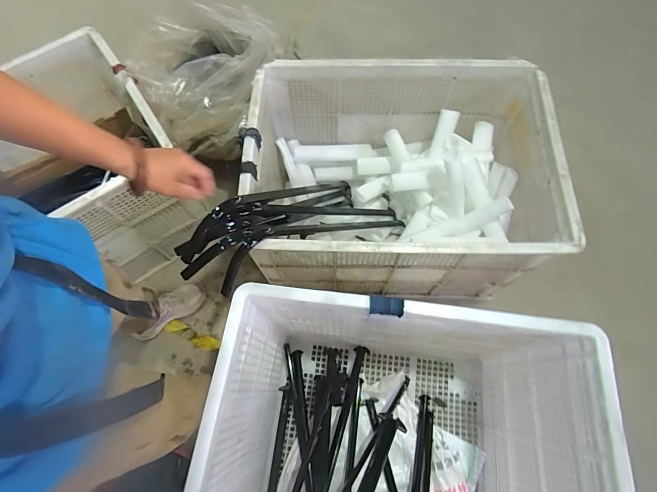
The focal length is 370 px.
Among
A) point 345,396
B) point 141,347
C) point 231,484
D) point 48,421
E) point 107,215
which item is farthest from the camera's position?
point 141,347

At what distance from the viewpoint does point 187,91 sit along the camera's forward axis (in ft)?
3.69

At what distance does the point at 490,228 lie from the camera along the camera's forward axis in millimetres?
1199

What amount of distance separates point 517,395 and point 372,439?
1.397ft

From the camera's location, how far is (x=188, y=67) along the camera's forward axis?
3.653 feet

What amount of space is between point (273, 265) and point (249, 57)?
612 millimetres

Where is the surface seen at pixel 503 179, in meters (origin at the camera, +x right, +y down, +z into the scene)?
(0.565, -0.217, 1.195)

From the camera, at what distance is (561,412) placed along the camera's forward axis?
0.75m

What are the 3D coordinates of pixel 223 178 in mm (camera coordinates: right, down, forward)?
(-425, -276, 1498)

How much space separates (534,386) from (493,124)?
0.88 m

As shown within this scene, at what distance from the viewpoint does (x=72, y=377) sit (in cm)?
39.4

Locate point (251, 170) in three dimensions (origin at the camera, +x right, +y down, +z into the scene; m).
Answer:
(-0.200, -0.196, 0.955)

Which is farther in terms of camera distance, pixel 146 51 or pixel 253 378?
pixel 146 51

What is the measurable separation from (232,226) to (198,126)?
0.51m

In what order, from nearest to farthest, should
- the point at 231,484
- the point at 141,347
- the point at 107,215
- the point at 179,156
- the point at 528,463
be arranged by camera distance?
the point at 179,156, the point at 231,484, the point at 528,463, the point at 107,215, the point at 141,347

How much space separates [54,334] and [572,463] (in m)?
0.87

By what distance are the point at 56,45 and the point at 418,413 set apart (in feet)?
5.29

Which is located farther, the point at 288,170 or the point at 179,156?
the point at 288,170

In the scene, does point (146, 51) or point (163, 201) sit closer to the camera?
point (163, 201)

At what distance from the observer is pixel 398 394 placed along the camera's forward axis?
43.50 inches

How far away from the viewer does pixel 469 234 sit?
1.17 meters

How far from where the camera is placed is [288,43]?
4.511ft

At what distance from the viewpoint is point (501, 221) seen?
1187 mm
